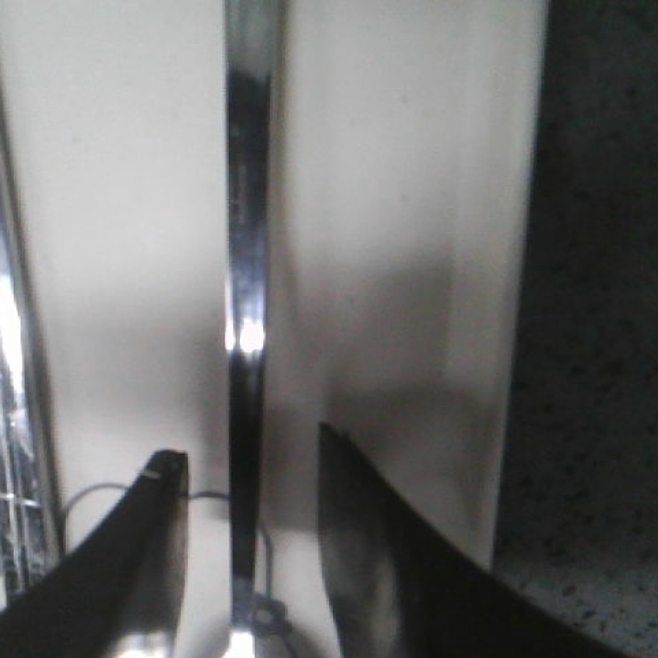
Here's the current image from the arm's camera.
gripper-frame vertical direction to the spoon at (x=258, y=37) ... up
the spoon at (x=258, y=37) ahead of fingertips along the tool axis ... 2.1 centimeters
